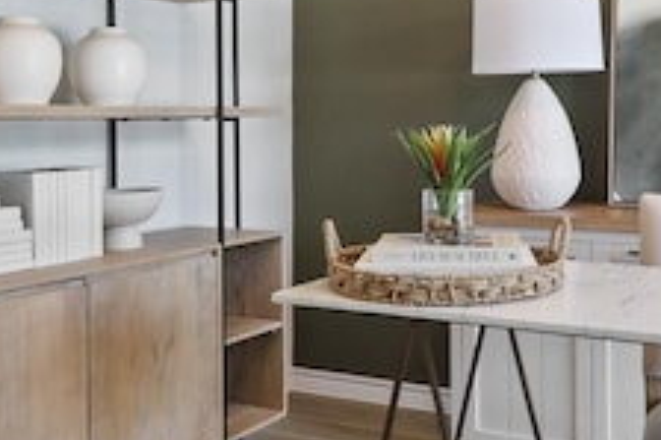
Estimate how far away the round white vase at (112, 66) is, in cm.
252.5
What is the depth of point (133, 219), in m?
2.590
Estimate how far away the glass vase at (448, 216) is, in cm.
183.7
